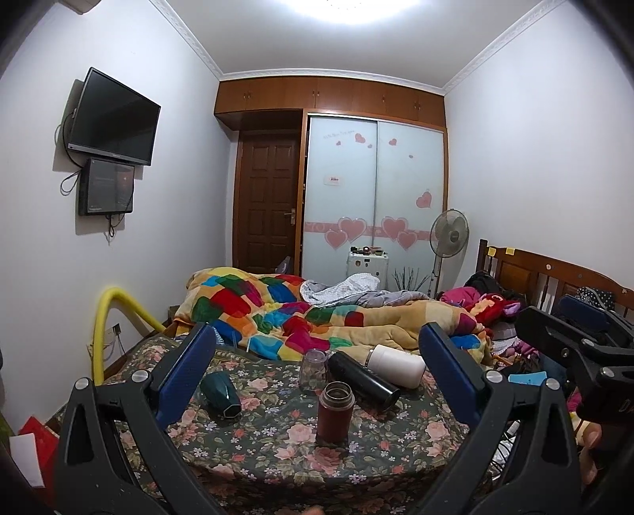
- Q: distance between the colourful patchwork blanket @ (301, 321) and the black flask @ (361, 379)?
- approx 0.49 metres
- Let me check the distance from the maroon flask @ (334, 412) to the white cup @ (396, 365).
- The distance is about 0.22 metres.
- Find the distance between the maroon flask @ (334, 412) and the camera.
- Estimated at 0.33 metres.
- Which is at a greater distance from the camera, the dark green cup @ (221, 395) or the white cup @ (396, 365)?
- The white cup.
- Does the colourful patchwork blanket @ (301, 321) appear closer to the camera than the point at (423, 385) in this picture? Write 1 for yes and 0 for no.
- 0
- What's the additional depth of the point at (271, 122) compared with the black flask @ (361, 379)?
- Looks like 2.06 metres.
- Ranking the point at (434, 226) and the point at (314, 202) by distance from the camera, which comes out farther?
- It would be the point at (314, 202).
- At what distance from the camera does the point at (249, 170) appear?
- That's 2.89 metres.
